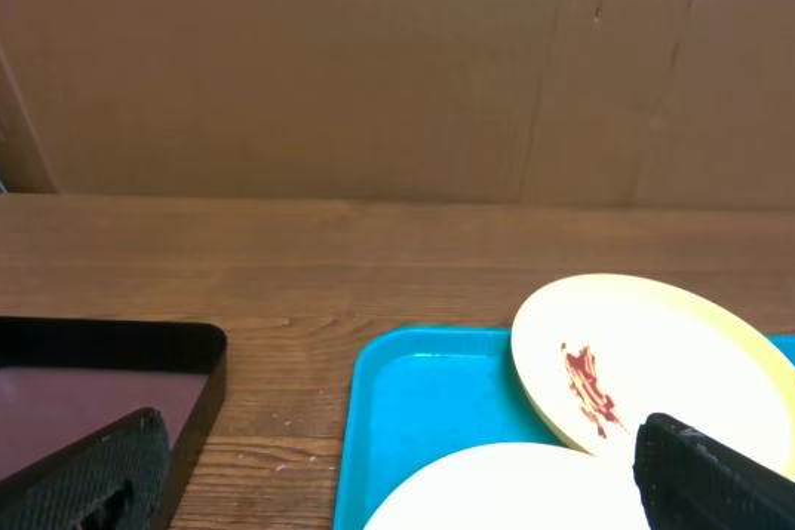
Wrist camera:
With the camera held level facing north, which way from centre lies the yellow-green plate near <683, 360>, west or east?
east
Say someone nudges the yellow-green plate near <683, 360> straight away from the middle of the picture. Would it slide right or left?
right
